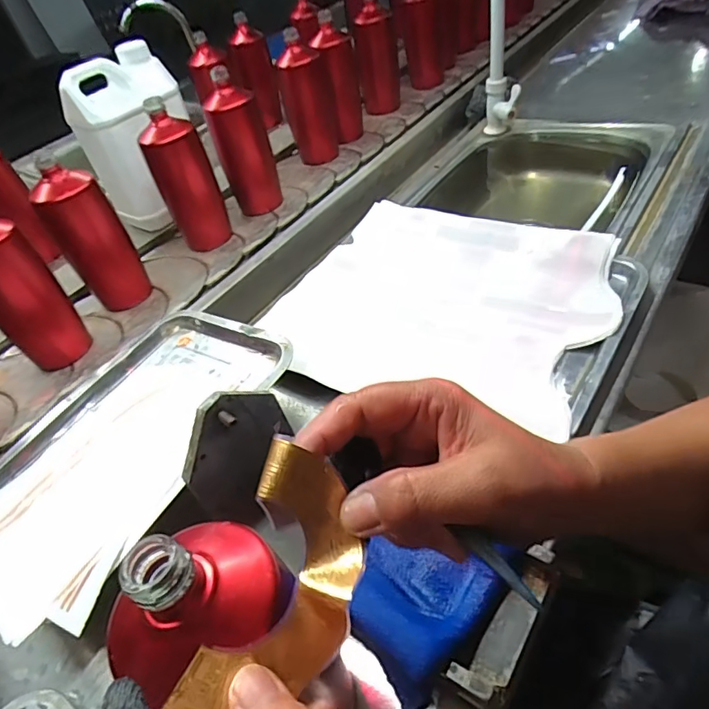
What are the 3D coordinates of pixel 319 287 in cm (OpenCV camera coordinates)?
(-4.6, -8.7, 65.8)

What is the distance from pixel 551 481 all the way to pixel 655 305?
40.7 centimetres

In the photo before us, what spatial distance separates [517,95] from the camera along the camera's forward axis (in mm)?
854

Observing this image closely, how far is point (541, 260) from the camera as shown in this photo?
59.5 centimetres

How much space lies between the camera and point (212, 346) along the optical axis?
55.8 cm

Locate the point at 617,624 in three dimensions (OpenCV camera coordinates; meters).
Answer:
(0.220, 0.225, 0.423)

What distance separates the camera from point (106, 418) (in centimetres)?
52.5

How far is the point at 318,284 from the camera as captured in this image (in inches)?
26.07

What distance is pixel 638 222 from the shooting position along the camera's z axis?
24.74 inches

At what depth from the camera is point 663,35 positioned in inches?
46.42

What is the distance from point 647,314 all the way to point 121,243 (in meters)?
0.647

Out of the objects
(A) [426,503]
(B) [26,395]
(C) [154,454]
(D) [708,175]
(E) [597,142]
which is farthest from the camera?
(E) [597,142]

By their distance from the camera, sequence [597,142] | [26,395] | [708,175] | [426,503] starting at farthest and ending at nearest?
[597,142] → [708,175] → [26,395] → [426,503]

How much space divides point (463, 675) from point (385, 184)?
757mm

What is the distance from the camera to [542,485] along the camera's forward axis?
20.7cm

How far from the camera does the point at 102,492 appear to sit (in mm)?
459

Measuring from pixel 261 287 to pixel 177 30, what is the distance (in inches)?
36.99

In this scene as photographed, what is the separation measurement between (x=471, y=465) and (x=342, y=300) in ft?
1.510

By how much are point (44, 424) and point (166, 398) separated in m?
0.122

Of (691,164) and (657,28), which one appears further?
(657,28)

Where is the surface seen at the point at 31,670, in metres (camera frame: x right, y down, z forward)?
(-0.248, 0.243, 0.390)

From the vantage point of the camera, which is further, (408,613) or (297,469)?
(408,613)

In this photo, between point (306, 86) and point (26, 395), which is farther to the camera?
point (306, 86)
